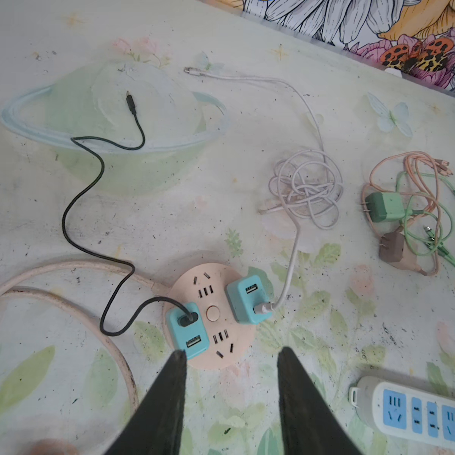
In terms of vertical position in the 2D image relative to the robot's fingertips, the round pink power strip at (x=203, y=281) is further up.
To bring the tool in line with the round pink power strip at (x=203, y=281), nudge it left.
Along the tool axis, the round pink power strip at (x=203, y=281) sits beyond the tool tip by 15.7 centimeters.
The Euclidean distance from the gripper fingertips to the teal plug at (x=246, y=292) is 14.7 centimeters.
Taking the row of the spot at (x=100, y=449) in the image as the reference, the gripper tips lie above it.
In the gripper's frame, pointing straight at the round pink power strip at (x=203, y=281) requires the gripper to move down.
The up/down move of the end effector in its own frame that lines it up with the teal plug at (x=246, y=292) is 7.8 centimeters down.
